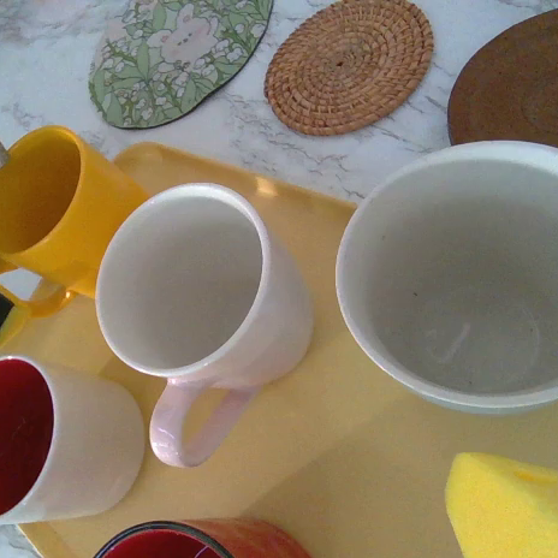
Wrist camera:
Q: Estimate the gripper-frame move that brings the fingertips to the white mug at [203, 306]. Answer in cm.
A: left 0.6 / down 4.4 / forward 16.5
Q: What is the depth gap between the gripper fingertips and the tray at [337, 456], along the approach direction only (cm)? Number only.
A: 11.2
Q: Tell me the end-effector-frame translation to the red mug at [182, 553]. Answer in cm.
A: left 1.5 / down 14.1 / forward 8.7
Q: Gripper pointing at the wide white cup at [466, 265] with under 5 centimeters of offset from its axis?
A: No.
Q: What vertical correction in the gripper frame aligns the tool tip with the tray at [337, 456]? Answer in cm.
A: down 10.1
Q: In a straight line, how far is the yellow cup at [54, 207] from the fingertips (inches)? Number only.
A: 9.9
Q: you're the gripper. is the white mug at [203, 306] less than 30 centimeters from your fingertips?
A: Yes.
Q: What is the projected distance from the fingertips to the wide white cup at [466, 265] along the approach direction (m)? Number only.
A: 0.128
